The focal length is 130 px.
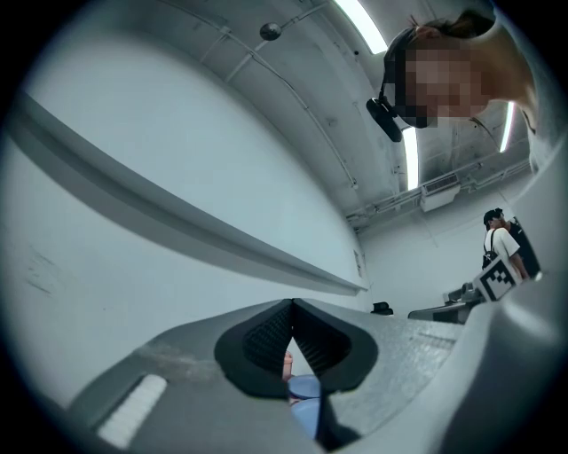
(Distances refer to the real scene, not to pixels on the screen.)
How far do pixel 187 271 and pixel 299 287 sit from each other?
83.5cm

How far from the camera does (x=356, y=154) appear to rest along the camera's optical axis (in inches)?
74.85

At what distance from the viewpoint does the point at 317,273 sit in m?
1.238

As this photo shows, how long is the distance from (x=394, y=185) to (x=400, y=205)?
91.6cm

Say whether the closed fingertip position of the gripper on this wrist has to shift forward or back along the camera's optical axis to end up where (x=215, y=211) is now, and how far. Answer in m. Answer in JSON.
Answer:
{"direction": "forward", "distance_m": 0.427}

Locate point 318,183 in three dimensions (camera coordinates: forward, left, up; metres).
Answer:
(2.013, -0.501, 0.721)

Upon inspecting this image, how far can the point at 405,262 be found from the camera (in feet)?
7.578

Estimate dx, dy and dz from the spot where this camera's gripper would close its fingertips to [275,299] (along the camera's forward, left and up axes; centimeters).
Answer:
(70.9, 7.8, -40.5)

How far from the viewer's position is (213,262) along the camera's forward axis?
603 mm

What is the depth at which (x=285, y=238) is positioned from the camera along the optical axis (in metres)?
0.861

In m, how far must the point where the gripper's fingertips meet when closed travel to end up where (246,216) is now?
0.607

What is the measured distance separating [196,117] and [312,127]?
1438 millimetres

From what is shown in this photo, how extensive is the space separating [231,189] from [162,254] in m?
0.439

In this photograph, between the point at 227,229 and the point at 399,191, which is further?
the point at 399,191

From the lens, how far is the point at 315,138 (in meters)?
1.621

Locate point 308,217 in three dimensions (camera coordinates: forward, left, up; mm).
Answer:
(1261, -211, 114)

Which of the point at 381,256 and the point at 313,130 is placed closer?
the point at 313,130

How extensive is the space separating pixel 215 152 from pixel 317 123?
4.246 ft

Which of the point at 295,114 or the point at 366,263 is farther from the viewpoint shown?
the point at 366,263

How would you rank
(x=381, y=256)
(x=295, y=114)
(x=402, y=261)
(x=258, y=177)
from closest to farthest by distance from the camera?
(x=258, y=177), (x=295, y=114), (x=402, y=261), (x=381, y=256)

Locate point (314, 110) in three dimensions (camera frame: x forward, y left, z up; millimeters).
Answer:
(1429, -380, 1610)

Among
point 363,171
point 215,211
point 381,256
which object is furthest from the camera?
point 381,256

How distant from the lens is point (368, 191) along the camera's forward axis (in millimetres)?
2473

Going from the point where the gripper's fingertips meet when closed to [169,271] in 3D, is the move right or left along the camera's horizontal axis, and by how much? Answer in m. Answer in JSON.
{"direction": "left", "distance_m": 0.486}

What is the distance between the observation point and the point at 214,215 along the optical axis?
1.725 ft

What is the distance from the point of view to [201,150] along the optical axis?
0.570m

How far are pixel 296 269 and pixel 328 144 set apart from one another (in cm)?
162.6
